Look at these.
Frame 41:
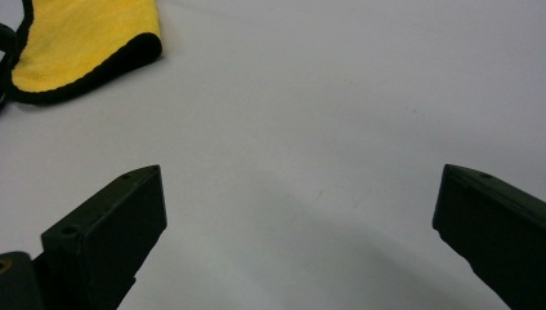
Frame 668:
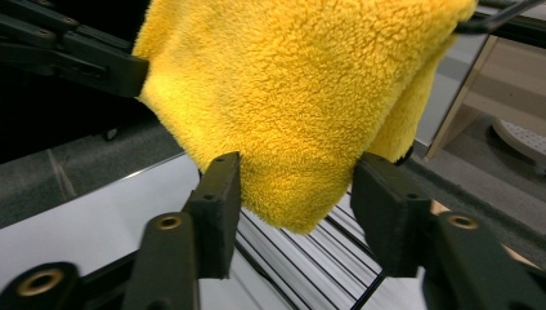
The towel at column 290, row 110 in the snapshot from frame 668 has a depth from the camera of 11.5 cm.
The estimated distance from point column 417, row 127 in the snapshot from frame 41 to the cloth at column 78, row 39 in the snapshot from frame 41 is 32.5 cm.
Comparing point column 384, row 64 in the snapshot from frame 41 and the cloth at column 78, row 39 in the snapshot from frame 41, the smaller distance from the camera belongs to point column 384, row 64 in the snapshot from frame 41.
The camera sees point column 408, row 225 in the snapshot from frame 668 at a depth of 7.1 cm.
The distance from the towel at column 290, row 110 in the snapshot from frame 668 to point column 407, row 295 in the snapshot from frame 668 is 27.0 cm.
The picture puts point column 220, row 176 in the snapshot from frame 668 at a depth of 8.6 cm.
